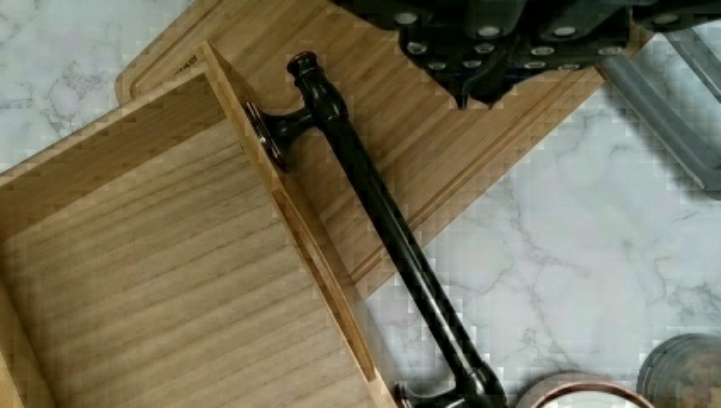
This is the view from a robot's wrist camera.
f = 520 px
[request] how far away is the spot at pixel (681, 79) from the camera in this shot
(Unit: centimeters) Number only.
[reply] 41.2
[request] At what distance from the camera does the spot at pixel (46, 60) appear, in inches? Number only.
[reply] 19.0
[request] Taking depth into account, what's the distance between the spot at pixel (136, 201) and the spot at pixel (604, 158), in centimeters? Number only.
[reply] 39.4
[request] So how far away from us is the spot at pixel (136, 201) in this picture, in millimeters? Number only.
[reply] 445
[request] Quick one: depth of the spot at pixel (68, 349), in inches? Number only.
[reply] 17.3
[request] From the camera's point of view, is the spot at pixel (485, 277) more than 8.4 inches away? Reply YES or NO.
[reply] YES
